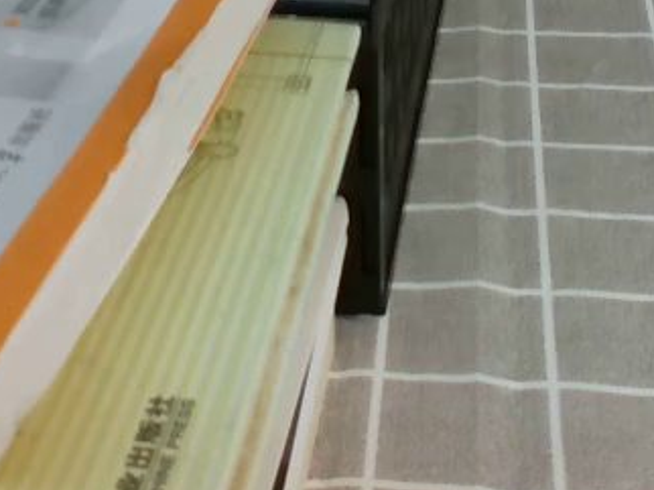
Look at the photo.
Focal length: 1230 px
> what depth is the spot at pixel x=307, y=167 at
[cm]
25.2
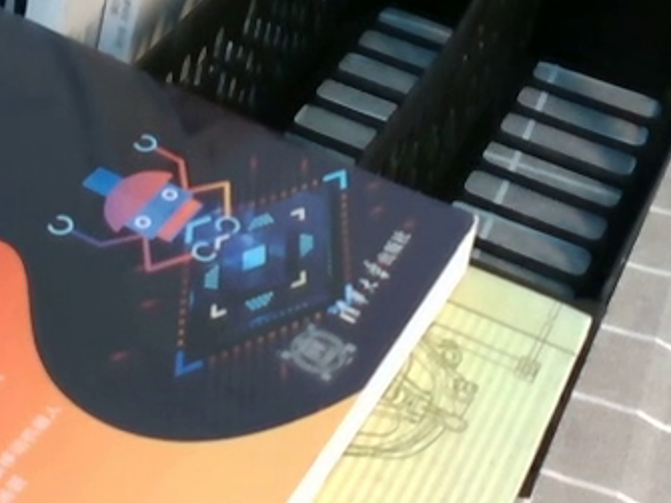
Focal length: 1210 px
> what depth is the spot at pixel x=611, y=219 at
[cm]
53.9
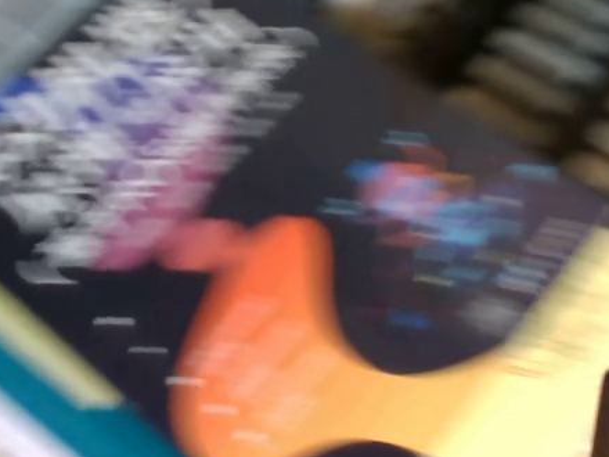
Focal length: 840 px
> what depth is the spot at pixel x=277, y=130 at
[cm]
35.0
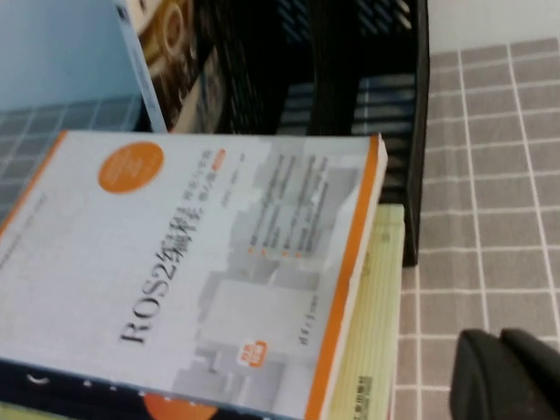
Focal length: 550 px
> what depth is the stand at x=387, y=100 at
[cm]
61.0
